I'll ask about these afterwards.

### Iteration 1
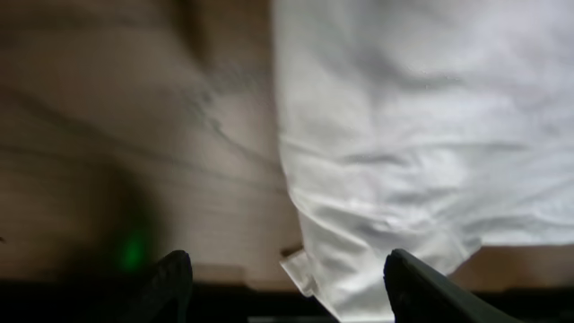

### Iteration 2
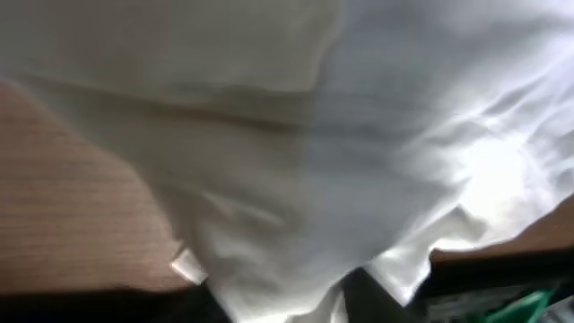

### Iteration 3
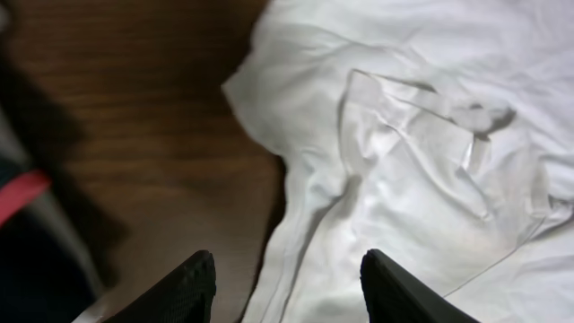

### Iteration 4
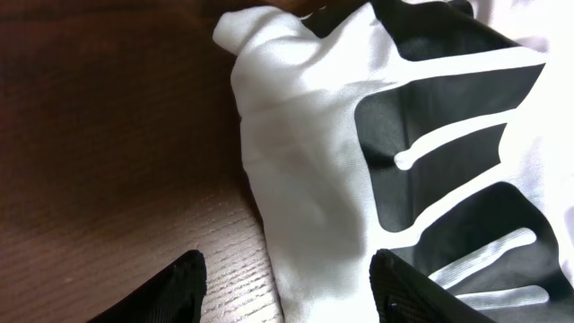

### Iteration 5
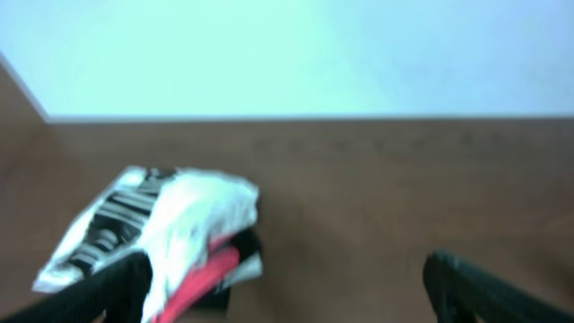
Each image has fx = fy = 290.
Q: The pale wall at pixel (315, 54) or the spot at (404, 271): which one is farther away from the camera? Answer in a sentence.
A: Ranking the pale wall at pixel (315, 54) and the spot at (404, 271) by depth, the farther comes out as the pale wall at pixel (315, 54).
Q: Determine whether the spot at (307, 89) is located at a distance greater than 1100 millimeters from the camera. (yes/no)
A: no
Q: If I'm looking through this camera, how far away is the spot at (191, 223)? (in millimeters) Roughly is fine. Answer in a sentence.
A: From the lens, the spot at (191, 223) is about 403 millimeters away.
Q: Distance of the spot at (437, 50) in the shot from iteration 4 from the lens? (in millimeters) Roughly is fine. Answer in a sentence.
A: The spot at (437, 50) in the shot from iteration 4 appears at a camera distance of 117 millimeters.
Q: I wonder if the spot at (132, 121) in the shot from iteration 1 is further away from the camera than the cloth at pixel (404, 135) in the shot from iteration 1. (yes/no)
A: no
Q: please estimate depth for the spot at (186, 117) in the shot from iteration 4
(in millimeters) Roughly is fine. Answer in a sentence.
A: From where the picture was taken, the spot at (186, 117) in the shot from iteration 4 is about 135 millimeters away.
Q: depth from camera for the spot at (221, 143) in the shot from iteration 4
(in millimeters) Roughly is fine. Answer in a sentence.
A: The distance between the lens and the spot at (221, 143) in the shot from iteration 4 is 140 millimeters.
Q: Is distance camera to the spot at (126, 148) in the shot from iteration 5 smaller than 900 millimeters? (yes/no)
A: yes
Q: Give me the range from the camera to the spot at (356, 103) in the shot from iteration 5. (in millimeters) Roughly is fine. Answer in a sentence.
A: Looking through the camera, the spot at (356, 103) in the shot from iteration 5 is about 756 millimeters away.
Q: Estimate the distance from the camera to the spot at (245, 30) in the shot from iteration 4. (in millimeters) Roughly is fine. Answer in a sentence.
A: The camera is separated from the spot at (245, 30) in the shot from iteration 4 by 106 millimeters.
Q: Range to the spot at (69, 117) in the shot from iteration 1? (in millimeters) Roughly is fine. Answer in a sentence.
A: The distance between the camera and the spot at (69, 117) in the shot from iteration 1 comes out to 132 millimeters.
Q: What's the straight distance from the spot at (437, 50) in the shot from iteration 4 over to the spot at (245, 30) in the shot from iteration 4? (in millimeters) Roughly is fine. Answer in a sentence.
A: The distance separating the spot at (437, 50) in the shot from iteration 4 and the spot at (245, 30) in the shot from iteration 4 is roughly 77 millimeters.
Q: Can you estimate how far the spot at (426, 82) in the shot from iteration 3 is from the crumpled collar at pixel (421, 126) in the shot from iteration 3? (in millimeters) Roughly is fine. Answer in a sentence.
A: The real-world distance between the crumpled collar at pixel (421, 126) in the shot from iteration 3 and the spot at (426, 82) in the shot from iteration 3 is approximately 33 millimeters.
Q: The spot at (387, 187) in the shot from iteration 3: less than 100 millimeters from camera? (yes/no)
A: no
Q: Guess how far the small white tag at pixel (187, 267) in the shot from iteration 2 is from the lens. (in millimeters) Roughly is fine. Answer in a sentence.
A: The camera sees the small white tag at pixel (187, 267) in the shot from iteration 2 at a depth of 128 millimeters.
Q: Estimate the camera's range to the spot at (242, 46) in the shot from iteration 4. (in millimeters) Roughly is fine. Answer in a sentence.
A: The picture puts the spot at (242, 46) in the shot from iteration 4 at a depth of 105 millimeters.
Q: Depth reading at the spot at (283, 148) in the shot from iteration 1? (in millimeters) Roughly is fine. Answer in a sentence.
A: In camera coordinates, the spot at (283, 148) in the shot from iteration 1 has a depth of 162 millimeters.
